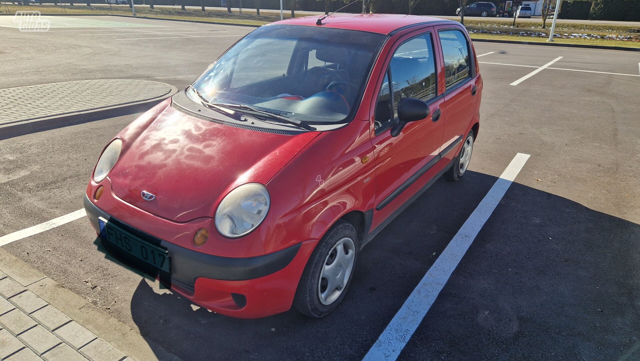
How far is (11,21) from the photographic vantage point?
26.5 m

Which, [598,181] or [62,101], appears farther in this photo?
[62,101]

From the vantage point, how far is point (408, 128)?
338 centimetres

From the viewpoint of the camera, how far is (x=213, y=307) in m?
2.47

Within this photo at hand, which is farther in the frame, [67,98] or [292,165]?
[67,98]

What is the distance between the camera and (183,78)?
10.2 m

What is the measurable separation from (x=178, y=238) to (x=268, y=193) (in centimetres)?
55

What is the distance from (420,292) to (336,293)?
0.67 m

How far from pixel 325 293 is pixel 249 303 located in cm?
63

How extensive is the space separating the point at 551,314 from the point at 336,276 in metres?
1.52

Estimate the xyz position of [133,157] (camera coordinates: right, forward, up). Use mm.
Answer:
(-1227, 2863, 151)

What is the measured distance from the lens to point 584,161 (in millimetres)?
5984

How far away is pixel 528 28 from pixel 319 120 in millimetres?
30616

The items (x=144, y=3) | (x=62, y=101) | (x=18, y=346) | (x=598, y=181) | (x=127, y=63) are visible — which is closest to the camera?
(x=18, y=346)

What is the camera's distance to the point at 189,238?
7.80 ft

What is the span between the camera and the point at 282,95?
3.27m

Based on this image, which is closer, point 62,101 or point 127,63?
point 62,101

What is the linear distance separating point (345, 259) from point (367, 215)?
357 millimetres

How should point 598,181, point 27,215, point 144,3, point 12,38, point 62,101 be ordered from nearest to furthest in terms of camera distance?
point 27,215 < point 598,181 < point 62,101 < point 12,38 < point 144,3

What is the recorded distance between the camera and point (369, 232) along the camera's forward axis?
3227 mm

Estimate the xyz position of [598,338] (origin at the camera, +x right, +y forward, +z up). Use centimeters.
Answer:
(179, 279, -101)

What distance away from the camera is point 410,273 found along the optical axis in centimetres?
345

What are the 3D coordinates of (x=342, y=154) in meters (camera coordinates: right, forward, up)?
(0.15, 2.76, 0.16)
